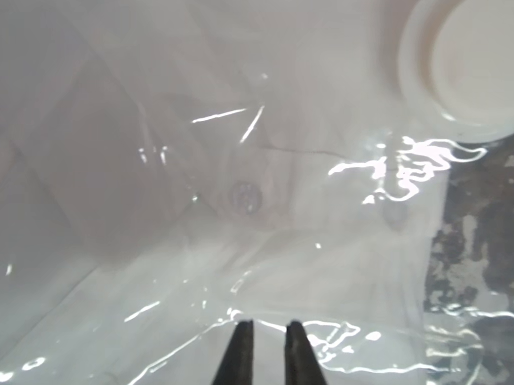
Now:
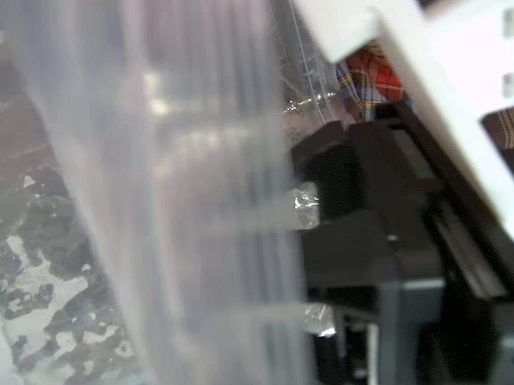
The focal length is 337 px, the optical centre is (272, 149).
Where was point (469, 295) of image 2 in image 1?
moved
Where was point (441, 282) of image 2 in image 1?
moved
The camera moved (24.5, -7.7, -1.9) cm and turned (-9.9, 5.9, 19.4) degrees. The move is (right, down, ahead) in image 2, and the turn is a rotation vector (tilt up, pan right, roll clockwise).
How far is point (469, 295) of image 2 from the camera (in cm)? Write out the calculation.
Same point in image 1: it moved, so can't triangulate
Estimated depth ~ 6.9 cm
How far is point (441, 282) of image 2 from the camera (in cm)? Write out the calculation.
Same point in image 1: it moved, so can't triangulate
Estimated depth ~ 7.0 cm
